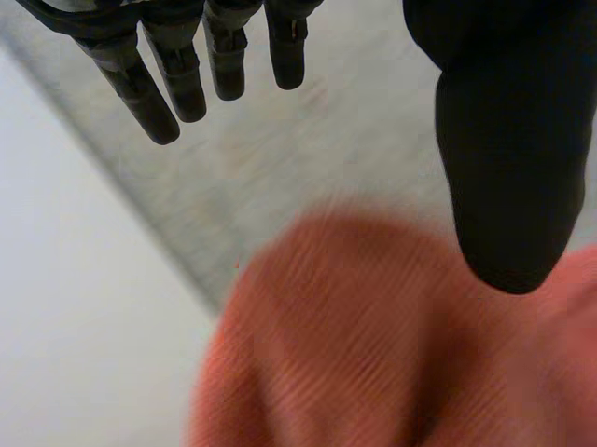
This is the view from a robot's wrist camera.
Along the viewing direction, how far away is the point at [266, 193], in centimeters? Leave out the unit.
51.5
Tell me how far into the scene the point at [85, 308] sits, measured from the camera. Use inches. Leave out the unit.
21.7
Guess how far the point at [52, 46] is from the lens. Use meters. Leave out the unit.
0.546
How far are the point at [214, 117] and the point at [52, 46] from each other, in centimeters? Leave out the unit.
27.8
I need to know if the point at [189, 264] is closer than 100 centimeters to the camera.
Yes.
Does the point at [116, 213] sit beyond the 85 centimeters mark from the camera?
No.
